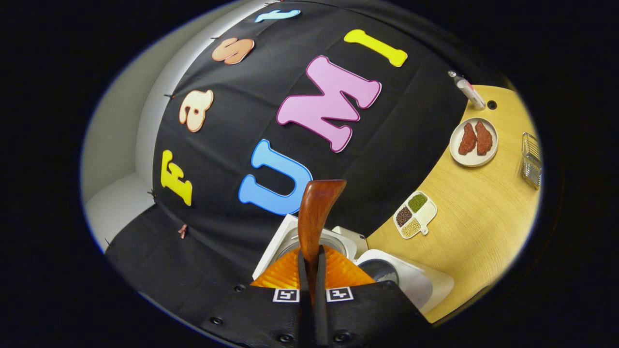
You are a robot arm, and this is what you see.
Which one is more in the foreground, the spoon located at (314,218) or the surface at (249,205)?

spoon located at (314,218)

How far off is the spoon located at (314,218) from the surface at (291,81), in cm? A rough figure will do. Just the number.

59

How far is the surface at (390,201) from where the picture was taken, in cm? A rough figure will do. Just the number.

63

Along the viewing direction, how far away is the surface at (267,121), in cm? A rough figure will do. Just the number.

55

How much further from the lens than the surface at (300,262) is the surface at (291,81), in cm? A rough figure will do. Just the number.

38

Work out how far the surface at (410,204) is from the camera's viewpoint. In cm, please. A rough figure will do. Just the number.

48

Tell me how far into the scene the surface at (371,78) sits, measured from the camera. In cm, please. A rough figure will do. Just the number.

44

